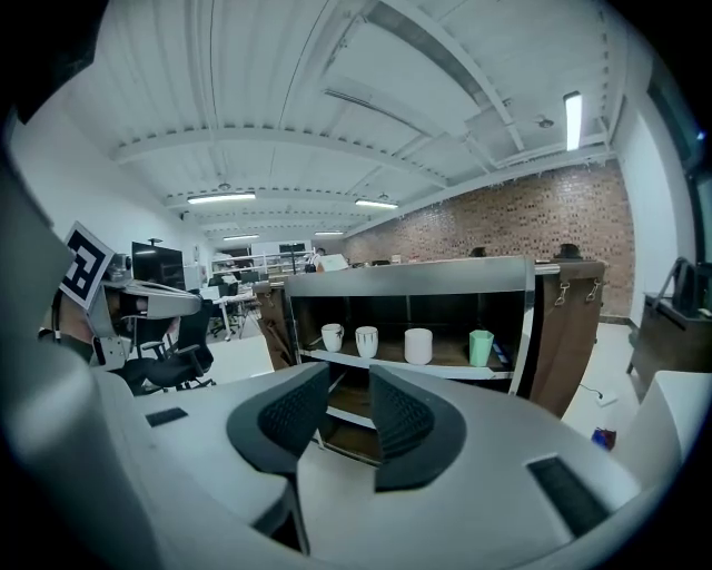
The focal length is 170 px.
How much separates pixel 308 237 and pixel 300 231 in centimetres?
31.7

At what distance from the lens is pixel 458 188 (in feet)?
9.74

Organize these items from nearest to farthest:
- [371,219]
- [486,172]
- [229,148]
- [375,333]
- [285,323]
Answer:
[375,333], [285,323], [229,148], [486,172], [371,219]

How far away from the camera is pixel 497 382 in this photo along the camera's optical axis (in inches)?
14.34

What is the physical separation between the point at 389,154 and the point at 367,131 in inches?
26.58

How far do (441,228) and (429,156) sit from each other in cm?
165.0

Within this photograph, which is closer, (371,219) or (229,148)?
(229,148)

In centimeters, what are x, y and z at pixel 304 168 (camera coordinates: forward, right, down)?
(248.4, -85.4, -197.5)

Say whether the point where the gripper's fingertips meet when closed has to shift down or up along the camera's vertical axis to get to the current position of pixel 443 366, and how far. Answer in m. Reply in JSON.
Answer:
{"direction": "down", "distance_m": 0.192}

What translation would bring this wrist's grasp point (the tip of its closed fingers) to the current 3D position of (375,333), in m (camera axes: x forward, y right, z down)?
(0.431, 0.077, 0.111)

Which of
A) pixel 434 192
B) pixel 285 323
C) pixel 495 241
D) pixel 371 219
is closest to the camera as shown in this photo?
pixel 285 323

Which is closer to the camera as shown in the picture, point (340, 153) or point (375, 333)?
point (375, 333)

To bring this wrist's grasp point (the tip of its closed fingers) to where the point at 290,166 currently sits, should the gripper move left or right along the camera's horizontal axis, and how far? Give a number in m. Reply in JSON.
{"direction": "left", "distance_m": 1.037}

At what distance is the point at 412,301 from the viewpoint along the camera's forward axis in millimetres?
840

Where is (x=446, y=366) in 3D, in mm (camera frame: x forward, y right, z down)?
(427, 272, 244)

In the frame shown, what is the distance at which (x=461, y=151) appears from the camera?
2.09 metres

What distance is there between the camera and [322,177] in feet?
9.38

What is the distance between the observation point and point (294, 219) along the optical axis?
4.43 m

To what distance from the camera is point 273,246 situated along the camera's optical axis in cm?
457.4

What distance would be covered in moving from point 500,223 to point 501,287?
3.49 metres

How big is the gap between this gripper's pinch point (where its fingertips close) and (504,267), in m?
0.41

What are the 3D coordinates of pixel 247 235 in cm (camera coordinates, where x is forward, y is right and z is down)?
(433.3, -312.1, -141.5)

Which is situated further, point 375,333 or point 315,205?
point 315,205

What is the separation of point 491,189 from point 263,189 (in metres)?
4.53

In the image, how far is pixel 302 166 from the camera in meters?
2.41

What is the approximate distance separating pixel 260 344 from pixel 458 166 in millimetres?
4804

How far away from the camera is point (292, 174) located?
2.59 metres
